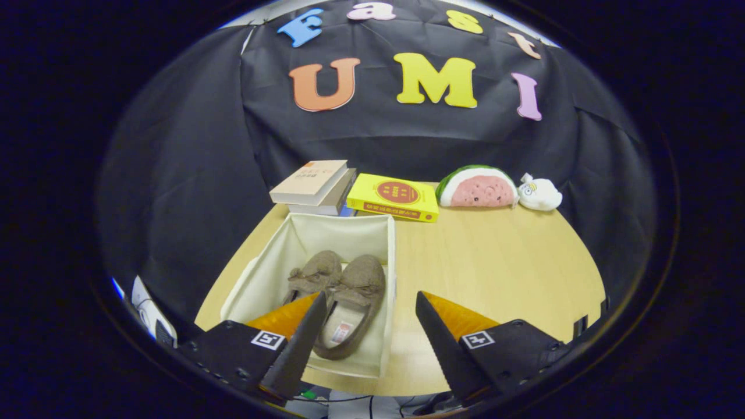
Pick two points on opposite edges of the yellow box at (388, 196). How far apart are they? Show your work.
True size ~ 26.2 cm
Edge pixels: (351, 189), (437, 205)
Size in the image = sqrt((437 - 351)**2 + (205 - 189)**2) = 87 px
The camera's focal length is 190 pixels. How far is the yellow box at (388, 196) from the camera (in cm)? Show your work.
Distance from the camera = focal length * true size / size in the image = 190 * 26.2 / 87 = 57.2 cm
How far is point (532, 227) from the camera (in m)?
0.48
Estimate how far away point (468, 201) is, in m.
0.56
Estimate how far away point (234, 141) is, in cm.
64.0
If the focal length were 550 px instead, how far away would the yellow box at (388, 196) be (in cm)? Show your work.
Distance from the camera = focal length * true size / size in the image = 550 * 26.2 / 87 = 165.6 cm
